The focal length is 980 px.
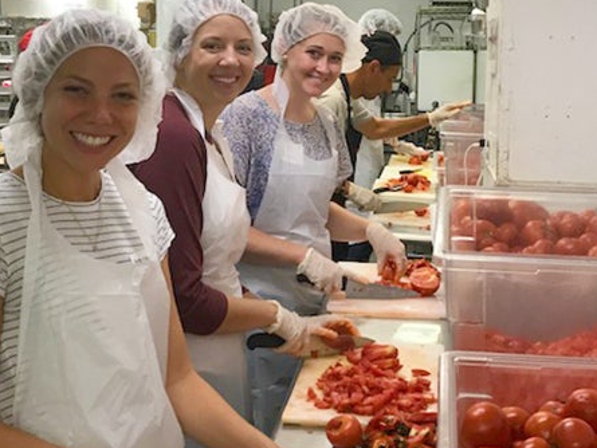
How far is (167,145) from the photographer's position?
8.49ft

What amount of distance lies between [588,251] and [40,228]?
1852 mm

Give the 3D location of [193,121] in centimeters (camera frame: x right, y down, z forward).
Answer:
(-30, -30, 284)

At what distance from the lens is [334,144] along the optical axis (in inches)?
159

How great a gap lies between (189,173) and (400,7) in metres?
12.8

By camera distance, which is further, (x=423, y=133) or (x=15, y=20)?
(x=423, y=133)

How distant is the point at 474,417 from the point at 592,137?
222 centimetres

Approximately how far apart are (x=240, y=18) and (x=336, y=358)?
3.56ft

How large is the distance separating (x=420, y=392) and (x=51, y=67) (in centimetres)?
133

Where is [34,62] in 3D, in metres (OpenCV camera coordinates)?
(-0.51, -0.31, 1.90)

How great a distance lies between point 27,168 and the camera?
5.99ft

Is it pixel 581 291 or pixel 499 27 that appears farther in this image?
pixel 499 27

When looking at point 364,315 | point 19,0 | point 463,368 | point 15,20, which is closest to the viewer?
point 463,368

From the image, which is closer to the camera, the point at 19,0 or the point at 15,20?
the point at 15,20

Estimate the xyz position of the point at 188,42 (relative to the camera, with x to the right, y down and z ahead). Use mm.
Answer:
(-333, -550, 2980)

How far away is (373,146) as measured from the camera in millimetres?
7750

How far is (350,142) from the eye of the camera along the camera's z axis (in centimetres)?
629

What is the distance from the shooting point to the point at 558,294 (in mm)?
2595

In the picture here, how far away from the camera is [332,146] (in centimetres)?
397

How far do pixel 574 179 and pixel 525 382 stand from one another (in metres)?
1.93

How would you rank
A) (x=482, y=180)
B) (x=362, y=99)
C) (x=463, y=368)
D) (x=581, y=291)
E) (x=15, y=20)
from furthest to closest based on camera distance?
(x=15, y=20)
(x=362, y=99)
(x=482, y=180)
(x=581, y=291)
(x=463, y=368)

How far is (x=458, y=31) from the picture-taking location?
1365 cm

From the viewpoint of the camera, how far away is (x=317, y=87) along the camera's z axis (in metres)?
3.85
